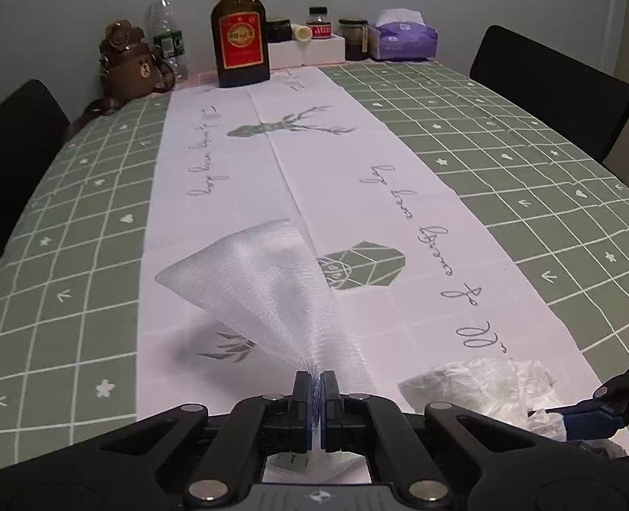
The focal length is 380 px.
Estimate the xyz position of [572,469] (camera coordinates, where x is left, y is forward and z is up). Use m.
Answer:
(-0.051, 0.052, -0.041)

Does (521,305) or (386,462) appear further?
(521,305)

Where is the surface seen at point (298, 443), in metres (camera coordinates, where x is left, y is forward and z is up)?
(0.004, 0.094, -0.052)

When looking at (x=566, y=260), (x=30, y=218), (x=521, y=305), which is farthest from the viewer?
(x=30, y=218)

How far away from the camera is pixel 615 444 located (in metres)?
0.155

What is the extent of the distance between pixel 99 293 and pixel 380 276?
0.222 m

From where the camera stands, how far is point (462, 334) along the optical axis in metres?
0.230

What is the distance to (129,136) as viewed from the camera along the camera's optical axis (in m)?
0.501

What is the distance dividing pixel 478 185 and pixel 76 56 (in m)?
0.816

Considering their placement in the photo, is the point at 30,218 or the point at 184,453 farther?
the point at 30,218

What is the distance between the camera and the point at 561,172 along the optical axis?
39.6 cm

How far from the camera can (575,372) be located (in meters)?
0.200

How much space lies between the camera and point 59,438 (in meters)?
0.176

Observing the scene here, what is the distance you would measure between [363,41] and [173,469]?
86.2 centimetres

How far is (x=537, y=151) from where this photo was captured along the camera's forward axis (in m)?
0.434

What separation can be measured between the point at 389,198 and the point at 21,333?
13.79 inches

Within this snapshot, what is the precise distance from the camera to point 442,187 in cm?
36.0
